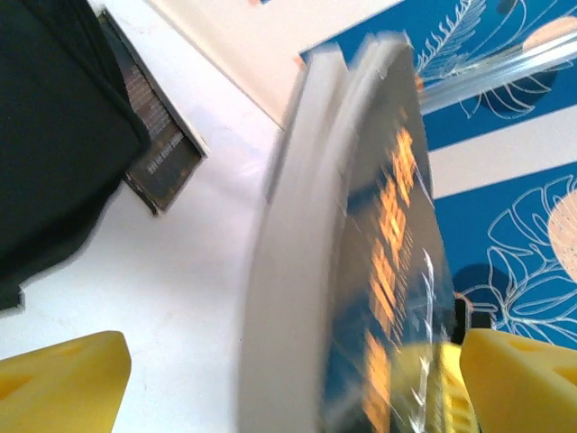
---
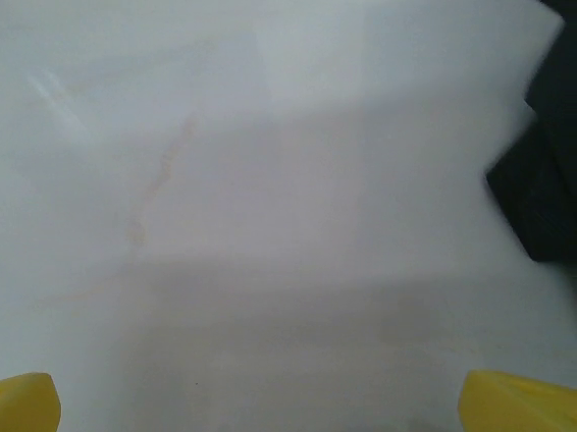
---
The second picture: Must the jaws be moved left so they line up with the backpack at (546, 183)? no
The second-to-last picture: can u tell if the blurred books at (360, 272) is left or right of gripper Right, that's it.
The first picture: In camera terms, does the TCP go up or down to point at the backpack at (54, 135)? Nudge it up.
